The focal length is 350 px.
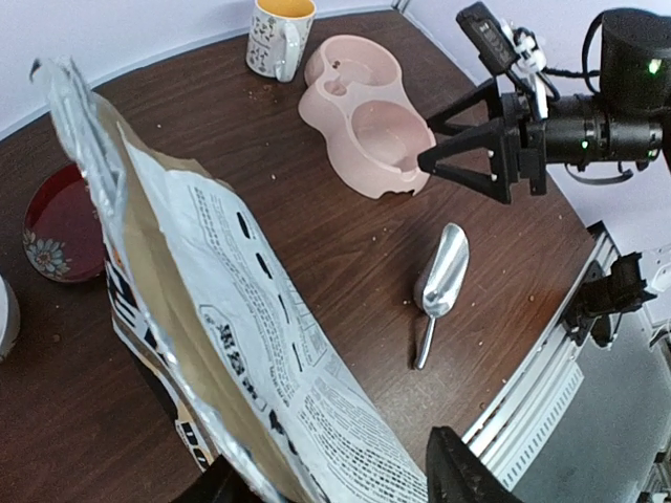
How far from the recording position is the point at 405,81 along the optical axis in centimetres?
58.8

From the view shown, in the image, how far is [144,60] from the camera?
17.39 inches

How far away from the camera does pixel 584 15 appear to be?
0.444 meters

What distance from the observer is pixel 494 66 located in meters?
0.209

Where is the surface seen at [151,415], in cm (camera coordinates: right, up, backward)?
(-20.0, -15.8, -30.4)

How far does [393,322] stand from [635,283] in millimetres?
392

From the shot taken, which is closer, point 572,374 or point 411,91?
point 572,374

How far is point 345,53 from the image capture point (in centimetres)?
53.1

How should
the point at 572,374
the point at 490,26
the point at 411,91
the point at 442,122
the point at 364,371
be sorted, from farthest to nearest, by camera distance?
the point at 411,91
the point at 572,374
the point at 364,371
the point at 442,122
the point at 490,26

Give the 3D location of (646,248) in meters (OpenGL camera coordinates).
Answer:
(0.671, 0.030, -0.587)

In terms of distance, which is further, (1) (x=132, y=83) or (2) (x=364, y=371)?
(1) (x=132, y=83)

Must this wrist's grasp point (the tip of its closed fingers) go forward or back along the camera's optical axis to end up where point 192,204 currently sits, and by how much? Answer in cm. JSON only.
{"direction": "forward", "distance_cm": 6.1}

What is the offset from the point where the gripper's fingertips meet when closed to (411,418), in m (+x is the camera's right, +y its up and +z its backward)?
(0.079, -0.134, -0.297)

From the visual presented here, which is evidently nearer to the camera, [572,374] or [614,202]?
[572,374]

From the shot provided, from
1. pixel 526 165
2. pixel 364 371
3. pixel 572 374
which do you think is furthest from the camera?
pixel 572 374

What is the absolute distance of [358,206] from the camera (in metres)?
0.462

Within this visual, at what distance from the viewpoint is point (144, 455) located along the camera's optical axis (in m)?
0.287

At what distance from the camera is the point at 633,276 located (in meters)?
0.423

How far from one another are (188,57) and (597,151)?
0.565m

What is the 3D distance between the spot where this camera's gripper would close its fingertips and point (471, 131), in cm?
22.2

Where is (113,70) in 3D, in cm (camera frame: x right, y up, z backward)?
(-36.6, 30.3, -42.0)

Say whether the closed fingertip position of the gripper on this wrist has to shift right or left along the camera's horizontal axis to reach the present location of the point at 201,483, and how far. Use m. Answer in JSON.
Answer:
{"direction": "left", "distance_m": 0.032}

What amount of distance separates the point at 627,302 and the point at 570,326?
10.8cm

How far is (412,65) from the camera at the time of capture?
0.616 meters

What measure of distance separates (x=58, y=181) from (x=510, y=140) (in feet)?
1.566

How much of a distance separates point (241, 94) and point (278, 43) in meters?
0.094

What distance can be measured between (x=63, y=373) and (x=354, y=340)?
33.7cm
